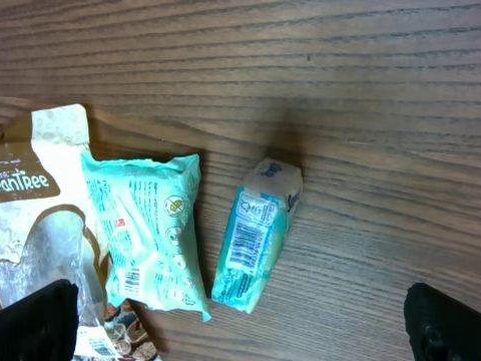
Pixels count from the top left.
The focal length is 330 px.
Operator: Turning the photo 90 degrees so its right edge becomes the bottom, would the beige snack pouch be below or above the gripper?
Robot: above
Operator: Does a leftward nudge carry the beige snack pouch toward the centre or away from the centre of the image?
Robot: away from the centre
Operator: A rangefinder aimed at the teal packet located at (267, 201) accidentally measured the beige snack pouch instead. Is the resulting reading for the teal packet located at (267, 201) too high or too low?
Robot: too high
